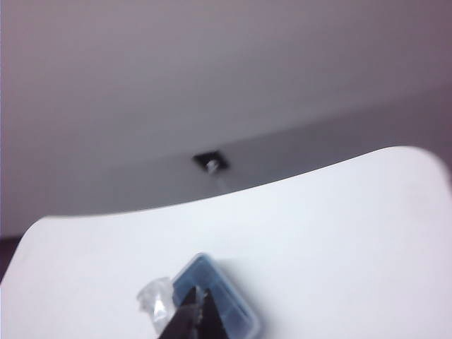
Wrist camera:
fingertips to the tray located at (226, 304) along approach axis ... 0.15 m
